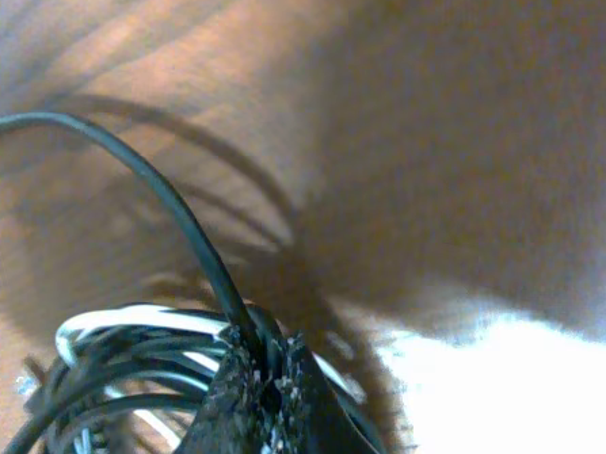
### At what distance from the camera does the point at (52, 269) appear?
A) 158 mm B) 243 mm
A

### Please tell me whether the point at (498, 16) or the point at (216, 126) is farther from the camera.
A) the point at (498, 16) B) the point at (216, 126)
B

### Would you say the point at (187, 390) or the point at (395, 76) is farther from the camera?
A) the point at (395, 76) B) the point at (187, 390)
B

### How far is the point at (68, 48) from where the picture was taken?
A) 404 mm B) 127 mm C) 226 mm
B

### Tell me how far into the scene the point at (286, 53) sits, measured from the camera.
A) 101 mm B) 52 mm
A

